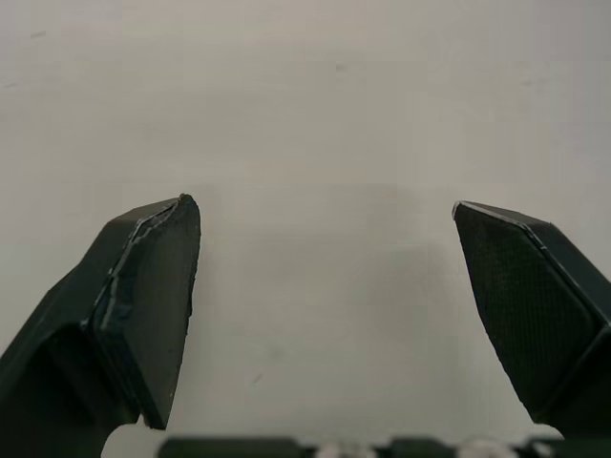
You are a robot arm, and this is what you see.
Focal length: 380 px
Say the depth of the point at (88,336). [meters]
Its depth is about 0.054 m.
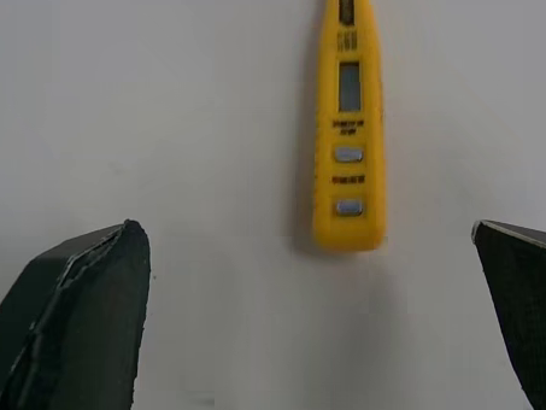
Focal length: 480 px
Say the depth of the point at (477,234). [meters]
Its depth is about 0.095 m.
